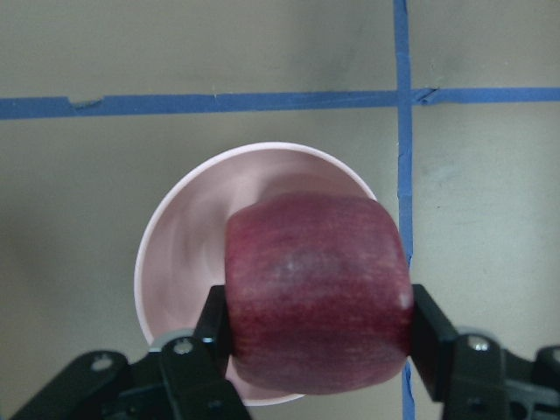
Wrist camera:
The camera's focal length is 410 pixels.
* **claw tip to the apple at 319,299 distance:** 0.030 meters
